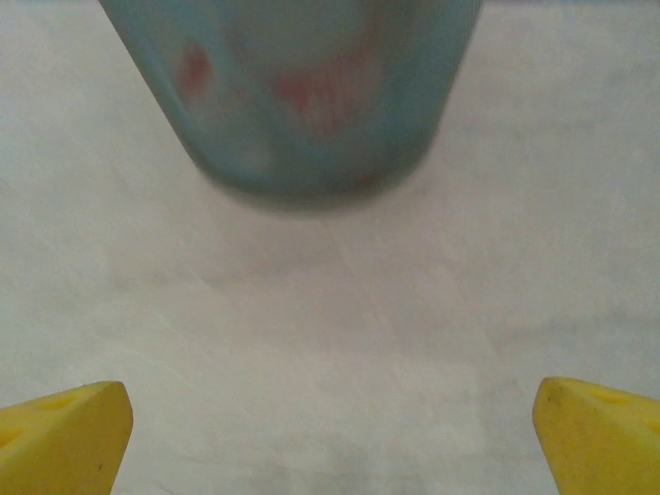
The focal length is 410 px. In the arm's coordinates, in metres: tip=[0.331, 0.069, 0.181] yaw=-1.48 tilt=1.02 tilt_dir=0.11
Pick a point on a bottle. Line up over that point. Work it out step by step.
Bottle: at (294, 98)
Going straight down, the gripper lands at: (339, 458)
Offset right in the image ≈ -0.019 m
Offset up in the image ≈ 0.158 m
Image right, in the arm's axes = (cos(yaw), sin(yaw)) = (cos(-1.48), sin(-1.48)) = (0.091, -0.996)
Image up, in the arm's axes = (-sin(yaw), cos(yaw)) = (0.996, 0.091)
Move = offset right · image right + offset up · image up = -0.019 · (0.091, -0.996) + 0.158 · (0.996, 0.091) = (0.156, 0.033) m
Goal = tip + move = (0.331, 0.069) + (0.156, 0.033) = (0.487, 0.102) m
Length of the move = √(0.156² + 0.033²) = 0.159 m
Already lined up (within 0.02 m)? 0.159 ≥ 0.02, so no
